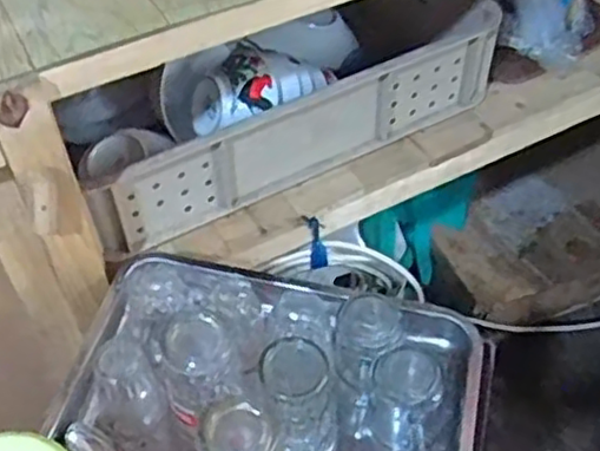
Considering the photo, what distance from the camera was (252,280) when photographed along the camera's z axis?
812 millimetres

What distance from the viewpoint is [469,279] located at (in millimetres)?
1479

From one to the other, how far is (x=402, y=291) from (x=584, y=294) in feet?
2.05

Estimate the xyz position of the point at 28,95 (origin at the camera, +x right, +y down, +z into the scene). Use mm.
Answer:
(-231, -111, 642)

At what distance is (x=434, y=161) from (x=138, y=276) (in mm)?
469

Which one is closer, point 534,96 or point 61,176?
point 61,176

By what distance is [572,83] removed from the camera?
1118mm

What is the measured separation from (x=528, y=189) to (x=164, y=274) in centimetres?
104.9

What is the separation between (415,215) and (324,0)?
792 millimetres

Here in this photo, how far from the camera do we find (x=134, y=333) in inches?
30.31

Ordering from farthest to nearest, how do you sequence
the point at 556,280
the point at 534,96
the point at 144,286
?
the point at 556,280 → the point at 534,96 → the point at 144,286

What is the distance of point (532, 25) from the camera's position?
1.12m

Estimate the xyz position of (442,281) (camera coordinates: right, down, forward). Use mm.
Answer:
(268, 105, 1478)

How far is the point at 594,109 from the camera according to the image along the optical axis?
115.6 cm

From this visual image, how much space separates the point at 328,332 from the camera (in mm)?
732

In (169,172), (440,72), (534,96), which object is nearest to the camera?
(169,172)

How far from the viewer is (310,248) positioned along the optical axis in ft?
3.23

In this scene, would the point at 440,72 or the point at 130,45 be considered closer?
the point at 130,45

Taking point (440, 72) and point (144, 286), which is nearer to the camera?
point (144, 286)

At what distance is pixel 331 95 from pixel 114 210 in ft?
0.97

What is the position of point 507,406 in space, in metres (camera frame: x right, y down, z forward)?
(0.405, 0.354, 1.550)

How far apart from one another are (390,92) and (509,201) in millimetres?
694

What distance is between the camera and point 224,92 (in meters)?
0.91
